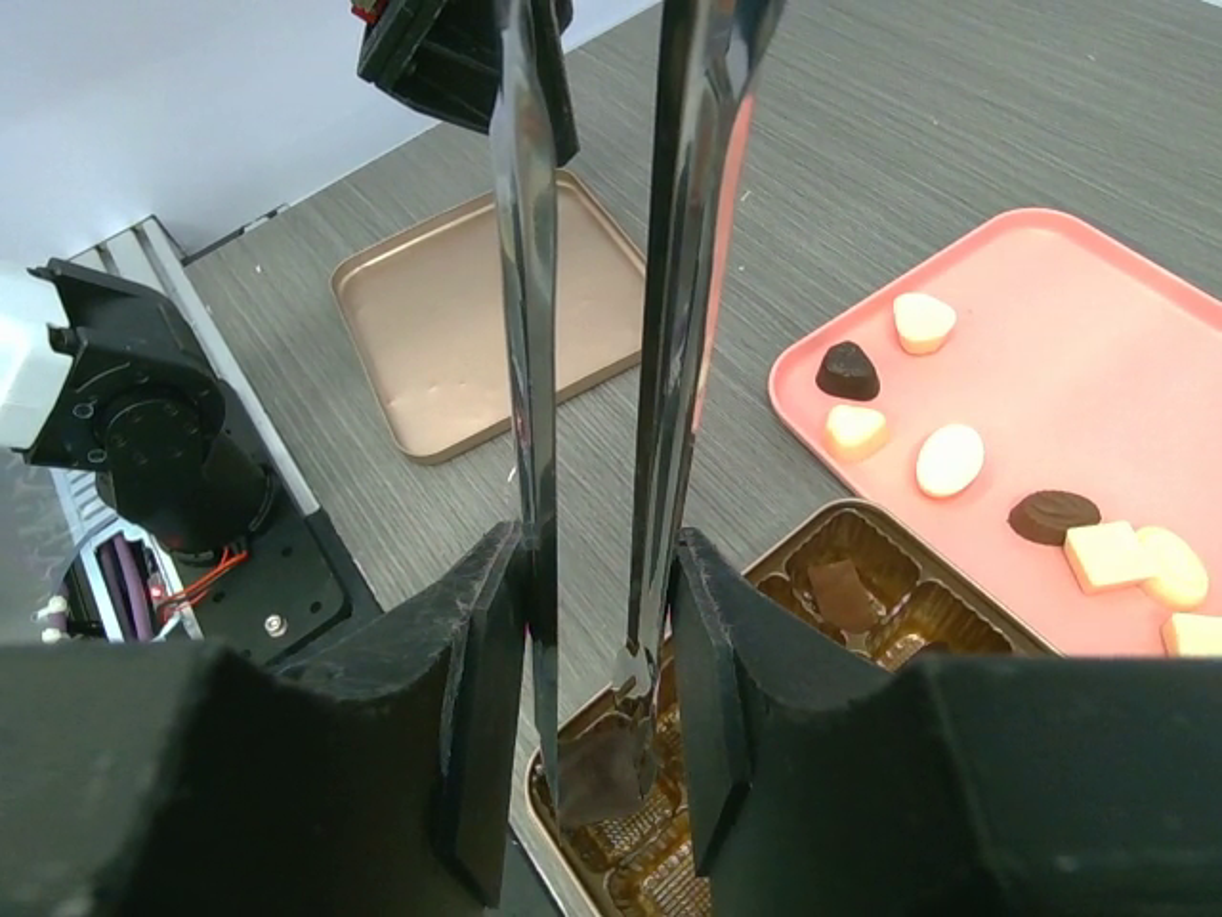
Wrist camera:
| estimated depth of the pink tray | 39.0cm |
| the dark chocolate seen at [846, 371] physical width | 3.0cm |
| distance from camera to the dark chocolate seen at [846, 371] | 39.2cm |
